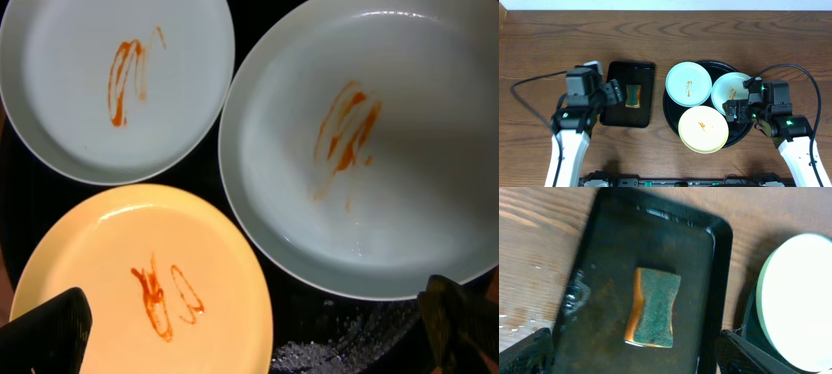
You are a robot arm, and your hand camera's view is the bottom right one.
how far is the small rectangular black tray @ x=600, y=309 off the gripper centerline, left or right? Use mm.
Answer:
41 millimeters left.
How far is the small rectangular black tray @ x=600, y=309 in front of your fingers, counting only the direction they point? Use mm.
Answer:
Around 139 millimeters to go.
